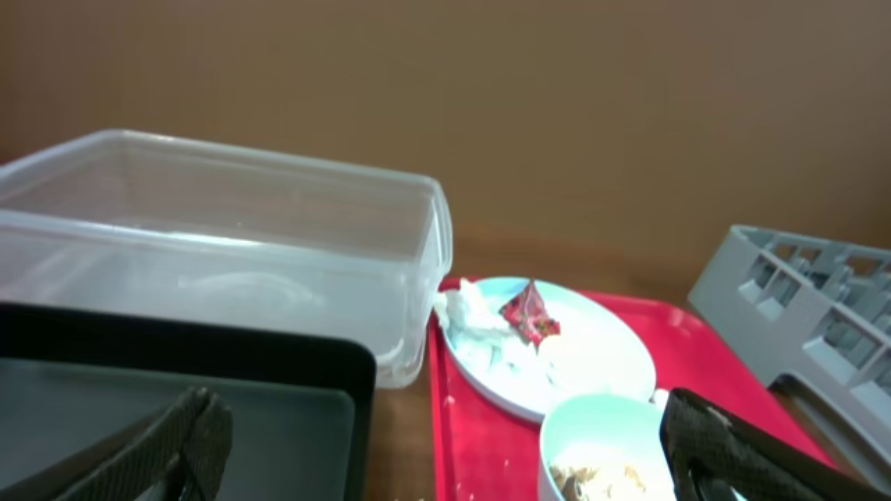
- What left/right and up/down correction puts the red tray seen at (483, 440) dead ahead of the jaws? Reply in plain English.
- Move 2.6 centimetres right and 17.9 centimetres down to align with the red tray seen at (483, 440).
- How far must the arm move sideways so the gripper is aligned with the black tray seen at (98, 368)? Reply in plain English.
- I'd say 23.3 centimetres left.
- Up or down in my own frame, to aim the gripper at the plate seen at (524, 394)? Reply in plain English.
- In gripper coordinates, the vertical direction toward the plate seen at (524, 394) is down.
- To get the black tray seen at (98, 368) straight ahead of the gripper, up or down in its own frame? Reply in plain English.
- To aim directly at the black tray seen at (98, 368), the end effector must shift, in its own frame, down.
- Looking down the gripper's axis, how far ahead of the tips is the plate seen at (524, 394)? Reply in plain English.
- Roughly 18.7 centimetres.
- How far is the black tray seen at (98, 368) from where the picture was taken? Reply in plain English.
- I'd estimate 30.0 centimetres.
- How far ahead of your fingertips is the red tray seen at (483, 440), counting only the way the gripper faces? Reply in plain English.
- 14.9 centimetres from the fingertips.
